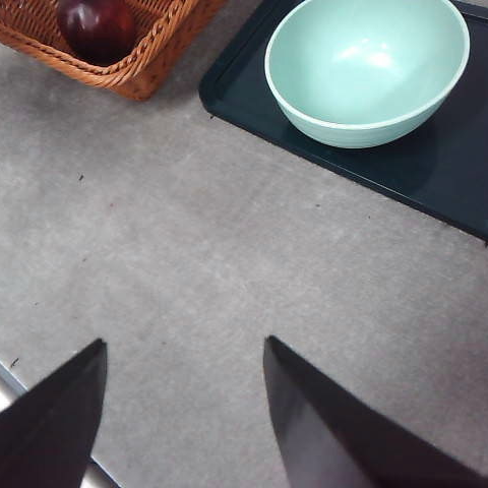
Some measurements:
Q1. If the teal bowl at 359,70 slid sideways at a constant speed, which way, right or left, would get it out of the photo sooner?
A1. Right

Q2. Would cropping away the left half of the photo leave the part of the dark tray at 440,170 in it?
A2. Yes

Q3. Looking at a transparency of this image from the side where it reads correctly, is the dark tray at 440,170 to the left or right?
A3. Right

